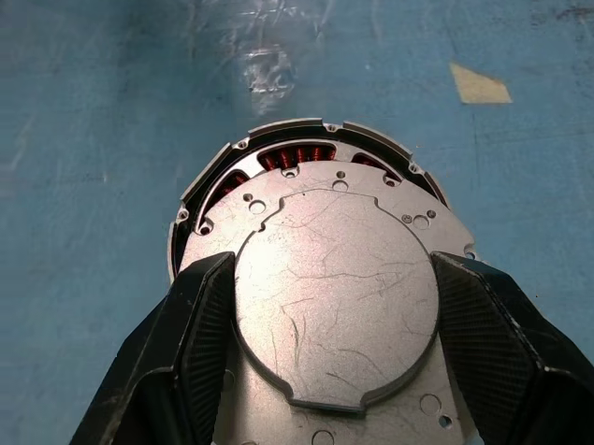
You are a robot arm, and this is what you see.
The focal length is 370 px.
**How much farther than the point at (195, 426) is the smooth silver-grey lid disc located at (336, 296) from the camera?
a) 2.6 centimetres
b) 4.8 centimetres**
a

**The point at (398, 261) or the point at (426, 150): which one is farther away from the camera?
a) the point at (426, 150)
b) the point at (398, 261)**
a

**In the actual world, the smooth silver-grey lid disc located at (336, 296) is how far from the point at (398, 261)?
a) 2.0 centimetres
b) 3.0 centimetres
c) 6.9 centimetres
d) 4.5 centimetres**
a

**Between the point at (340, 258) and the point at (112, 129), which is at greater depth?
a) the point at (112, 129)
b) the point at (340, 258)**
a

**the point at (132, 35) further from lens than the point at (371, 354)
a) No
b) Yes**
b

